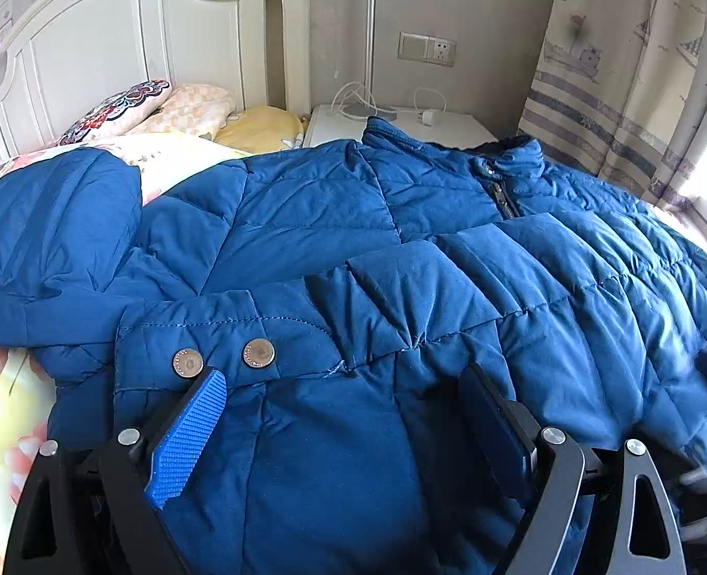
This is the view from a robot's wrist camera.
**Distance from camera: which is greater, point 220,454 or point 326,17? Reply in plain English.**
Point 326,17 is the farther one.

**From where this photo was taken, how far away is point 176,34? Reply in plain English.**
About 59.6 cm.

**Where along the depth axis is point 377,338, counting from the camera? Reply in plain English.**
Its depth is about 12.2 cm.

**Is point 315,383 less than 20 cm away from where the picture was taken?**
yes

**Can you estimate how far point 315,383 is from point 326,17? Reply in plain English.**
It's about 94.6 cm.

